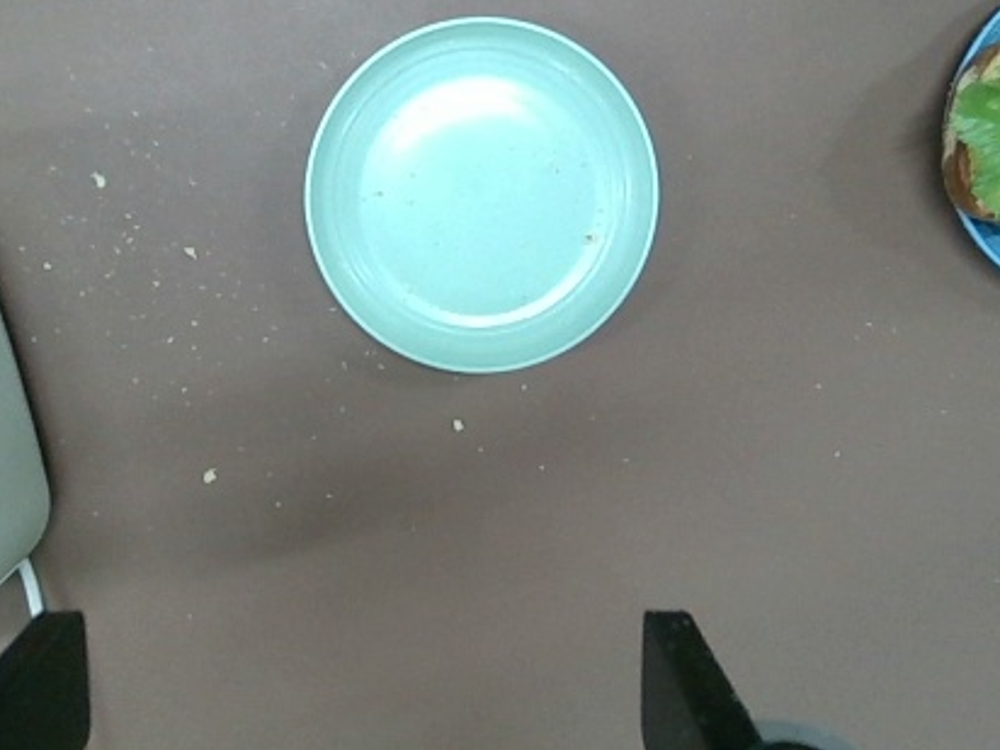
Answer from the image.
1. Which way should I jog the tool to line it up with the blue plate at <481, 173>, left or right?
Right.
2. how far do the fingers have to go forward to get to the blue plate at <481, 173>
About 387 millimetres.
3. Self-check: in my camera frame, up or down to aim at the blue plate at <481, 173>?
Up.
